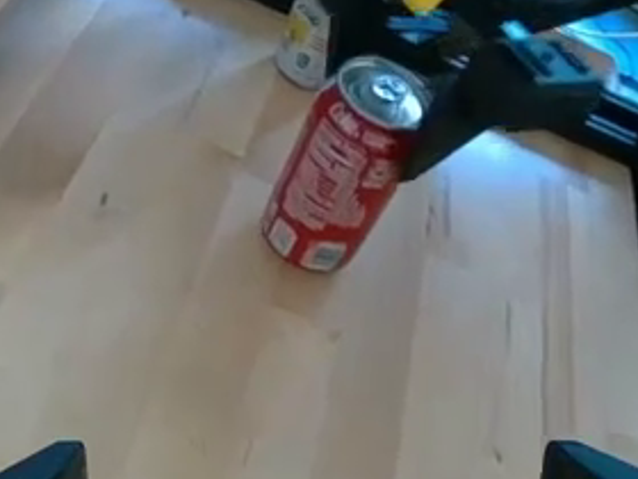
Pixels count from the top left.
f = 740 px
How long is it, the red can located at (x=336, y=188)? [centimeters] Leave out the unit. 12.7
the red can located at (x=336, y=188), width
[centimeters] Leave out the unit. 6.1
